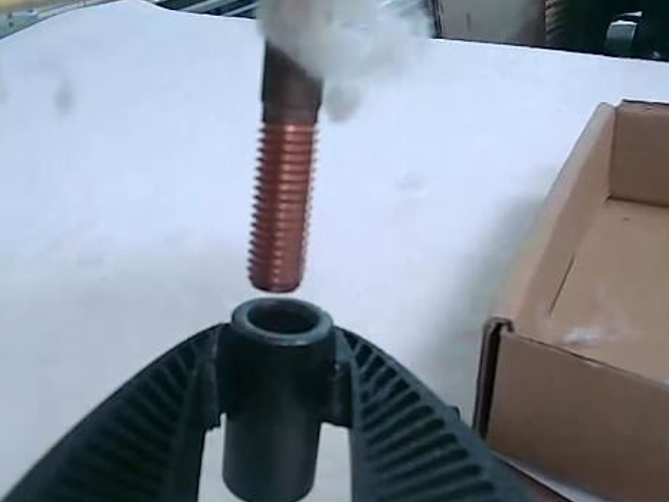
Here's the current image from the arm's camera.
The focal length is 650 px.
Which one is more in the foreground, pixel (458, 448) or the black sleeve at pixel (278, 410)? pixel (458, 448)
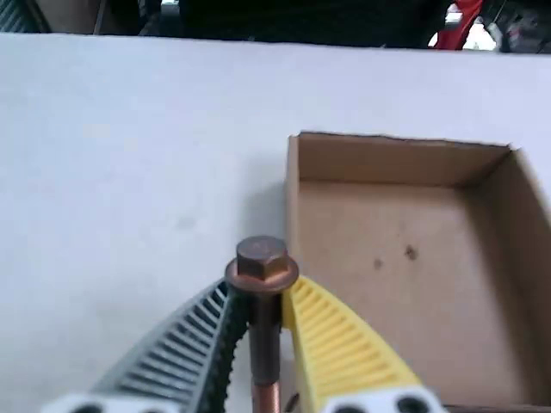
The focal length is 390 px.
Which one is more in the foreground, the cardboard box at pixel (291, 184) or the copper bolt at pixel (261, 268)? the copper bolt
